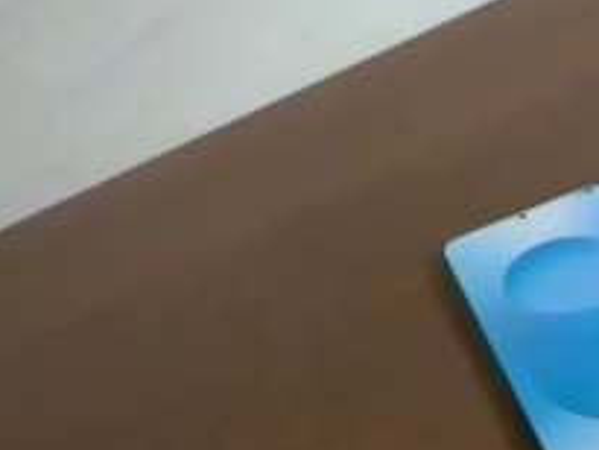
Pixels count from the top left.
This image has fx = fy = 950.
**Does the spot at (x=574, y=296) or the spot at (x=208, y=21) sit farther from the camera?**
The spot at (x=208, y=21)

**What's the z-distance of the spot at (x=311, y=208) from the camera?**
50.3 cm

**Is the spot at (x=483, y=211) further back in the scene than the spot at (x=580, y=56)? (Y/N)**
N

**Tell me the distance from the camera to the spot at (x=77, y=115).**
60.9 cm

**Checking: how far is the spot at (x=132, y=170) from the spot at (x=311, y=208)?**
16.9 cm

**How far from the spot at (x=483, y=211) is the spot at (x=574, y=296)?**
8.8 cm

